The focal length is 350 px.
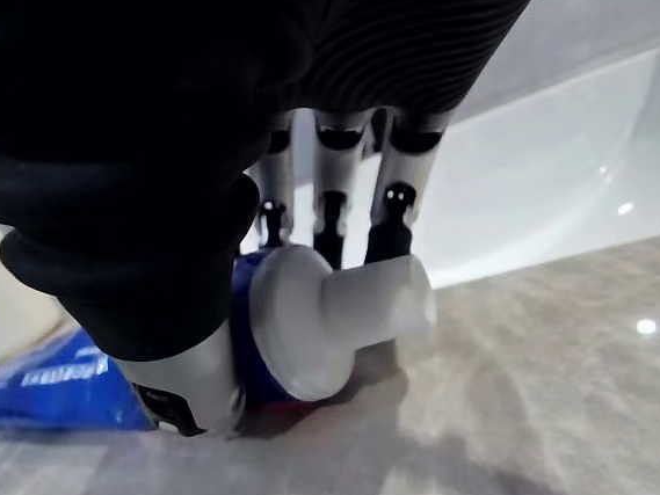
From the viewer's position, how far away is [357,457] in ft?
0.258

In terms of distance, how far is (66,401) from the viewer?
10.7 centimetres

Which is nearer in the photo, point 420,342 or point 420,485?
point 420,485

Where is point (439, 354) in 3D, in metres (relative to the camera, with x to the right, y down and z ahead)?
(0.028, 0.028, 0.090)

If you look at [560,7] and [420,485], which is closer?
[420,485]

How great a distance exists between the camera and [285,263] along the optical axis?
8.6 cm

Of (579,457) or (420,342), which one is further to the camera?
(420,342)

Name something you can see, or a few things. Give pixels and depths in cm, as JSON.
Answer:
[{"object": "white cap", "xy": [345, 317], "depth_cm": 8.6}]

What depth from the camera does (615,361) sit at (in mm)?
66

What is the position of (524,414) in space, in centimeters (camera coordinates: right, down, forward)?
(3.9, 3.3, 6.9)

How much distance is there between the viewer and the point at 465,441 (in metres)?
0.071

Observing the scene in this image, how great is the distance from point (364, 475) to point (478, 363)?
3.6cm

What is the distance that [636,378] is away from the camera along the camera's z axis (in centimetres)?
6.3

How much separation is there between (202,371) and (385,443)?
0.146 ft

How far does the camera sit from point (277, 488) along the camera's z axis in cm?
8.1

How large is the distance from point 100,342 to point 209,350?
2.0cm

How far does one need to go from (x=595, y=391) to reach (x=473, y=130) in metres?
0.355

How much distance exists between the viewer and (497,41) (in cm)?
7.4
